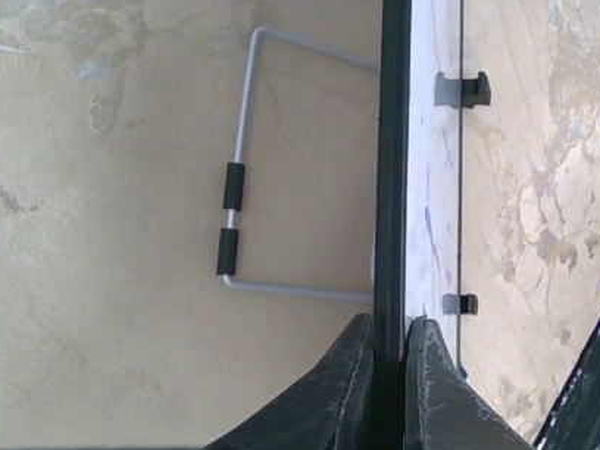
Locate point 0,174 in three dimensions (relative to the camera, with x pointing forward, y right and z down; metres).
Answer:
(0.331, -0.138, -0.024)

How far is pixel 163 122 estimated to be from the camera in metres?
0.36

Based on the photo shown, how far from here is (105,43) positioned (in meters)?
0.35

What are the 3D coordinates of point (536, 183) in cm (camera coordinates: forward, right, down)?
(47.5, 18.6, -3.3)

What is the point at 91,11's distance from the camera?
35.1 cm

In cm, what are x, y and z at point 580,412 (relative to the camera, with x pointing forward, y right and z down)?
(47.7, 22.5, 15.3)

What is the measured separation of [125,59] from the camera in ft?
1.17

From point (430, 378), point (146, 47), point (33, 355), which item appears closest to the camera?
point (430, 378)

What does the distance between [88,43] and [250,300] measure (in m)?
0.16

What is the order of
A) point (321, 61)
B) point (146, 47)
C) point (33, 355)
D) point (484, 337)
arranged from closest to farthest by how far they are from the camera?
point (33, 355)
point (146, 47)
point (321, 61)
point (484, 337)

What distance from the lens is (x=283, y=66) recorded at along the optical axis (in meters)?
0.39

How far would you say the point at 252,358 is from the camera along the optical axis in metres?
0.37

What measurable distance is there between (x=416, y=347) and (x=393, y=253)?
1.9 centimetres

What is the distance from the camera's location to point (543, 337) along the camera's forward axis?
46.9 cm

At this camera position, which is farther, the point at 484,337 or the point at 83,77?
the point at 484,337

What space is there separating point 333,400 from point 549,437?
1.432ft

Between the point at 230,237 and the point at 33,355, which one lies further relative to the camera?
the point at 230,237

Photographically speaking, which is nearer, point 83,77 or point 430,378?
point 430,378

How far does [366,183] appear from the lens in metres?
0.41

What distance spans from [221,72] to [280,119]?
0.04 metres

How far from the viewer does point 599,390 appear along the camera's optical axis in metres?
0.49

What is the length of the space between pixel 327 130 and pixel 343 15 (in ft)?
0.26

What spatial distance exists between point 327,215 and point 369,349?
0.28 m
